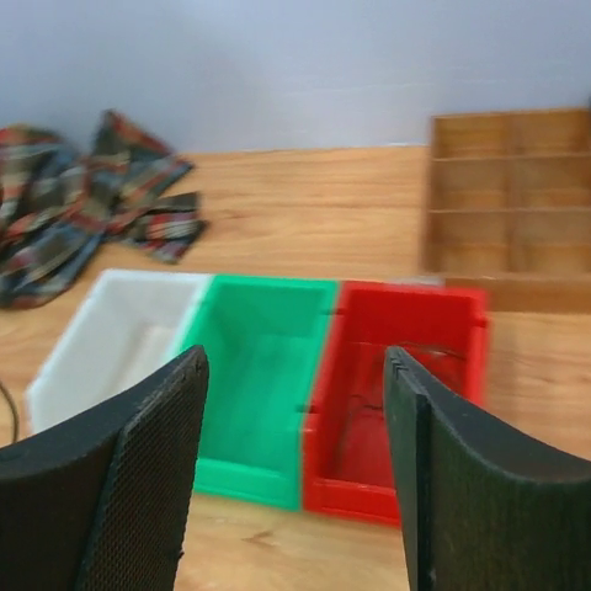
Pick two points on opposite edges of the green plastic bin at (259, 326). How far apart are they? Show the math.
Actual span ≈ 18.0 cm
Opposite edges: (229, 496), (266, 279)
Apparent span = √((266 - 229)² + (496 - 279)²) = 220 px
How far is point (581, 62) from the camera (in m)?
0.566
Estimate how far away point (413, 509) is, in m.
0.106
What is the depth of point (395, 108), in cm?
65.5
